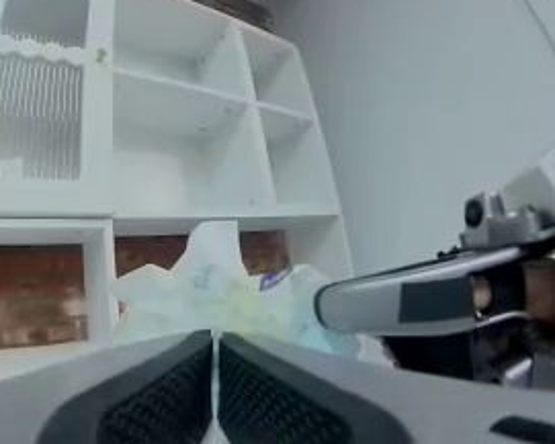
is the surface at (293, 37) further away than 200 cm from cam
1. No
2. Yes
1.
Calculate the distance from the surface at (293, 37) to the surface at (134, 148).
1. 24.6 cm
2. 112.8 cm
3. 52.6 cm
2.
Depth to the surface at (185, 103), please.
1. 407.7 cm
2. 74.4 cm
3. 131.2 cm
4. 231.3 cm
2.
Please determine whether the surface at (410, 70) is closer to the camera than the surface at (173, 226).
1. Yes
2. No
2.
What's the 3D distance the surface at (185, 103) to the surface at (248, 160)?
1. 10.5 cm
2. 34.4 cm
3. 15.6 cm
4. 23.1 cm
4.
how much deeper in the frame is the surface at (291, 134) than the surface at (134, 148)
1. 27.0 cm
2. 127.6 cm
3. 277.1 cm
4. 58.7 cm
1.
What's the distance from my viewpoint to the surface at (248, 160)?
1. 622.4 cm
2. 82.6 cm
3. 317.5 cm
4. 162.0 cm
2.
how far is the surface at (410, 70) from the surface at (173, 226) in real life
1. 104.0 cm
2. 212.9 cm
1.
